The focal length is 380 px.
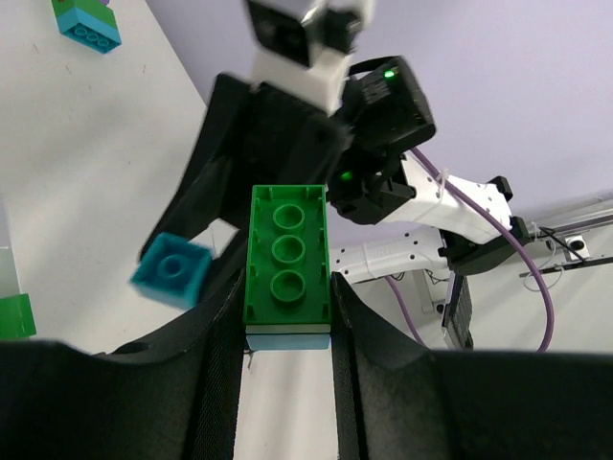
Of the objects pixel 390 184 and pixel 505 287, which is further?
pixel 505 287

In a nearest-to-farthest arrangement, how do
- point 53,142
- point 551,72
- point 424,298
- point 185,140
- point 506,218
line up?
point 53,142 → point 506,218 → point 185,140 → point 551,72 → point 424,298

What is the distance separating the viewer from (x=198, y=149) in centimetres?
22.4

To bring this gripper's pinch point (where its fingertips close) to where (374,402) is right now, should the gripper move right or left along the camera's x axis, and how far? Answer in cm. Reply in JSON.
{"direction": "right", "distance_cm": 1.7}

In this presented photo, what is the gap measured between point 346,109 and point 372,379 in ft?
0.810

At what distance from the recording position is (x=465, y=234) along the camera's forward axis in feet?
1.511

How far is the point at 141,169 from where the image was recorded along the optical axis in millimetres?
505

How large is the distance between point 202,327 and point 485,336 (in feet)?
4.037

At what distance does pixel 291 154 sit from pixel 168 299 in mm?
105

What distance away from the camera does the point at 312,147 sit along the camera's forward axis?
0.212m

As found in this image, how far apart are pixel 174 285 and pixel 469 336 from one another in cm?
105.2

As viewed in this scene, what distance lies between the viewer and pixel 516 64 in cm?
66.3

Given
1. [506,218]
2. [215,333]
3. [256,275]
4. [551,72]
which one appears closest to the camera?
[215,333]

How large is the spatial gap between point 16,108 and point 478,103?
0.717 metres

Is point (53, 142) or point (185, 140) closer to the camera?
point (53, 142)

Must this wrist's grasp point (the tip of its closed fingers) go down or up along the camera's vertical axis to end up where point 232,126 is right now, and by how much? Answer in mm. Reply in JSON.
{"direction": "up", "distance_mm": 81}

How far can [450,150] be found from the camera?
2.545 ft

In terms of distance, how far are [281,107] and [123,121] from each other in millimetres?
366

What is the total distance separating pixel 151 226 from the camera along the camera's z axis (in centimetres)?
49.5

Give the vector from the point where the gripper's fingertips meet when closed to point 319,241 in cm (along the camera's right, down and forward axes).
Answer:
(1.2, -1.4, 0.0)

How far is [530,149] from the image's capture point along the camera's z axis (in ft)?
2.495

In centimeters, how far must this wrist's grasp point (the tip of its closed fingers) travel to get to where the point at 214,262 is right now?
7.4

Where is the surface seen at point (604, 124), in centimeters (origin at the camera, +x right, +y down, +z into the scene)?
(57.8, -20.9, 71.6)

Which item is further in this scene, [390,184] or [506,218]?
[506,218]

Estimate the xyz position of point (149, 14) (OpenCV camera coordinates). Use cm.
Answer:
(-26.1, -36.5, 62.2)

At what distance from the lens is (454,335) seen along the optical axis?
835 millimetres

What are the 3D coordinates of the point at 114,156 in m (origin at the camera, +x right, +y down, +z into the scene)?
(-0.238, -0.094, 0.464)
